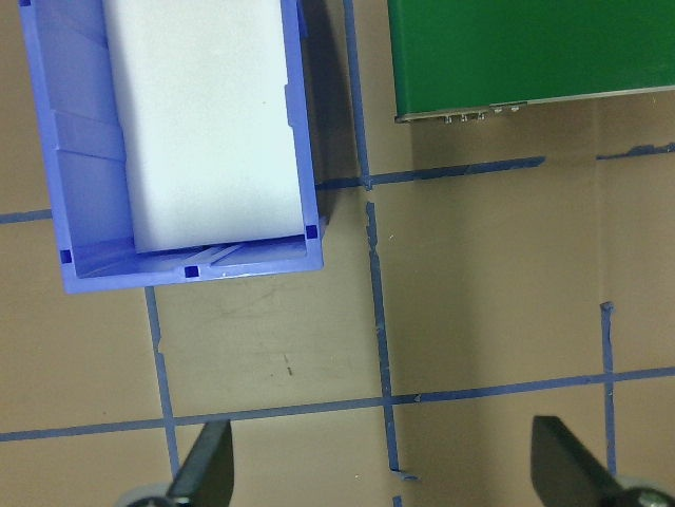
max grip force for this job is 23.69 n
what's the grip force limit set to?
it's set to a max of 23.69 n.
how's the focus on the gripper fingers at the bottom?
pretty blurry
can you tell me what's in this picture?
it's a view from above of a blue plastic bin with a white sheet in it and part of a green object, over a brown surface marked with a grid of blue tape, with dark gripper fingers at the bottom.
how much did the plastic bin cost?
the photo can't tell me what it cost.
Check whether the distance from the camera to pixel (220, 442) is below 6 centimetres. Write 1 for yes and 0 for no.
0
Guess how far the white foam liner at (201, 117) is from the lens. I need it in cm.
about 46.8 centimetres
